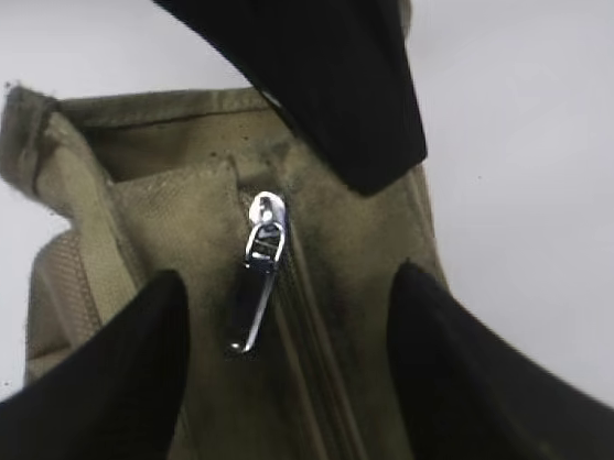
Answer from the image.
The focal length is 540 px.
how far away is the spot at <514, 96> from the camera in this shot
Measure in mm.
Approx. 379 mm.

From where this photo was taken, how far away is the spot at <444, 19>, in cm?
Approx. 38 cm.

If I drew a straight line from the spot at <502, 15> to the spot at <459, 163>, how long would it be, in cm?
Approx. 12 cm.

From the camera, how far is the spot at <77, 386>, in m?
Approx. 0.08 m.

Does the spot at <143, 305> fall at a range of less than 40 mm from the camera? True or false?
False.

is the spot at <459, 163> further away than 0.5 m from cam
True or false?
False.

